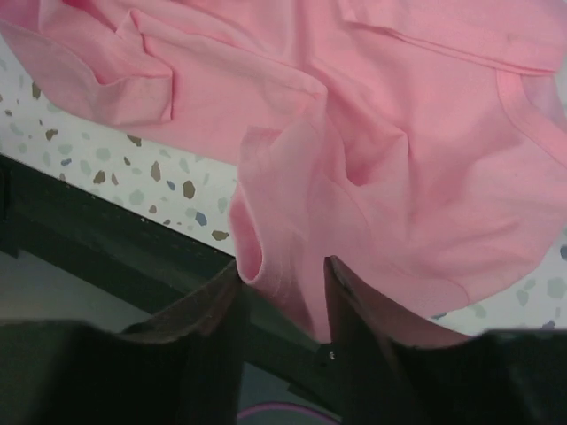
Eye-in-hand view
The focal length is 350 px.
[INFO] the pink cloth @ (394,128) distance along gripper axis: 0.138 metres
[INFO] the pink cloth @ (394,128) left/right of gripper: Right
